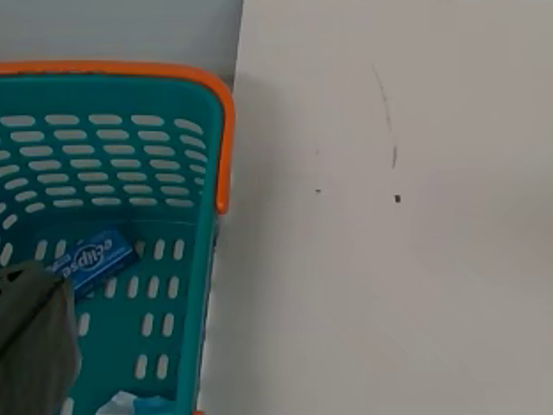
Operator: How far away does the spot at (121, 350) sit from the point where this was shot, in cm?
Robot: 60.4 cm
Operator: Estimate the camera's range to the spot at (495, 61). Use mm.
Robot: 545 mm
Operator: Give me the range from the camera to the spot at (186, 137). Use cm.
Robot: 55.1 cm
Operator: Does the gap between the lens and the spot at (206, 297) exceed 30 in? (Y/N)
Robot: N
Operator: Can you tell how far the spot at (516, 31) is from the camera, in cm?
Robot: 55.8 cm
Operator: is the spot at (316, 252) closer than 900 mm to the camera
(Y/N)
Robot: Y
